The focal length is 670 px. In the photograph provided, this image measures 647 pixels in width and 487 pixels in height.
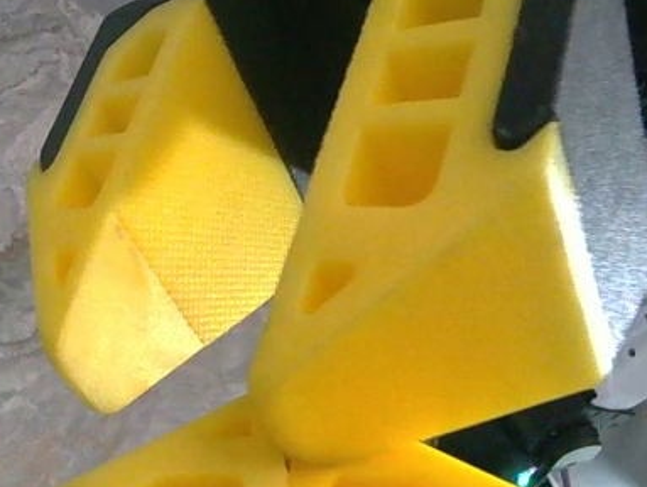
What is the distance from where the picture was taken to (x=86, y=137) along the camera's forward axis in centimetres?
10.0

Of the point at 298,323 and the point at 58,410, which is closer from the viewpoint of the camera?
the point at 298,323

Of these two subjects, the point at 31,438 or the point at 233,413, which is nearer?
the point at 233,413

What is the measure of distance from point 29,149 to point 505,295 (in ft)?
1.711

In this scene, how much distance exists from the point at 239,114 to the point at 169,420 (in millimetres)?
367

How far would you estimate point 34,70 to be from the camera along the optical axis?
22.57 inches

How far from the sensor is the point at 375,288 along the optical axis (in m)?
0.063

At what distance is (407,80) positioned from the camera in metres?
0.076

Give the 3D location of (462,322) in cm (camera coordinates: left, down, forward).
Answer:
(-1.3, 0.7, 6.6)

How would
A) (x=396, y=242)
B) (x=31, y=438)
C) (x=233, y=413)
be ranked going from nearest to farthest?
(x=396, y=242)
(x=233, y=413)
(x=31, y=438)

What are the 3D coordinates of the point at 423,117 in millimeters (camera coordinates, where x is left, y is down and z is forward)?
(-10, -13, 68)

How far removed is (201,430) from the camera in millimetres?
81

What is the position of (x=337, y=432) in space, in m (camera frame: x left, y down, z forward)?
(-0.001, 0.020, 0.071)

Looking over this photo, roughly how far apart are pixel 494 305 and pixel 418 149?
0.058 feet

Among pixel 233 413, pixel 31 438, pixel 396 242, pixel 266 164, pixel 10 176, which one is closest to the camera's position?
pixel 396 242

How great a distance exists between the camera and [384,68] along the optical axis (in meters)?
0.074

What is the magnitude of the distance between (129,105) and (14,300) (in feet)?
1.229

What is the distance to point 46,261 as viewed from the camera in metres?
0.090

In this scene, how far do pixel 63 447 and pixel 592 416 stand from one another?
34.8 cm

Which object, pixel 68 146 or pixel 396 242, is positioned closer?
pixel 396 242

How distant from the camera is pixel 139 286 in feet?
0.302

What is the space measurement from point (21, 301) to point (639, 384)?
1.340 ft

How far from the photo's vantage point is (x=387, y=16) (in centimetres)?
7.8
